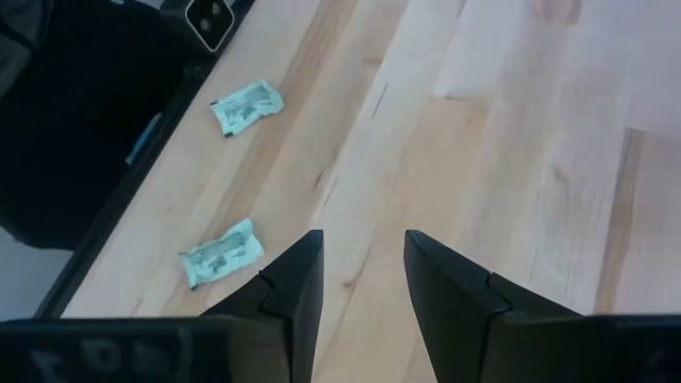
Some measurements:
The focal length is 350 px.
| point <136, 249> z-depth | 0.250 meters. |
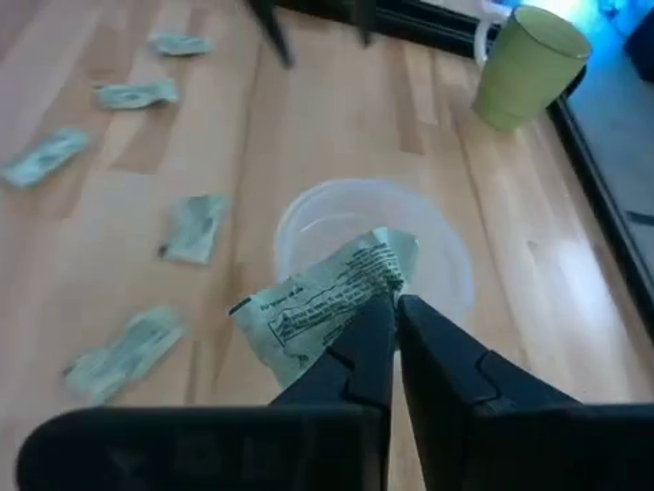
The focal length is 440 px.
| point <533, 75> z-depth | 0.407 meters. |
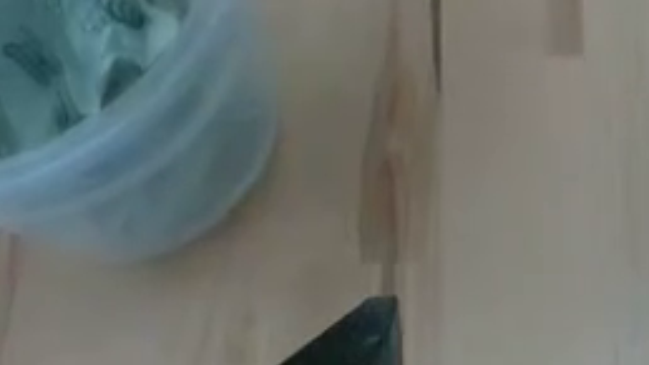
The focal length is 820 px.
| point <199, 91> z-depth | 0.177 meters. |
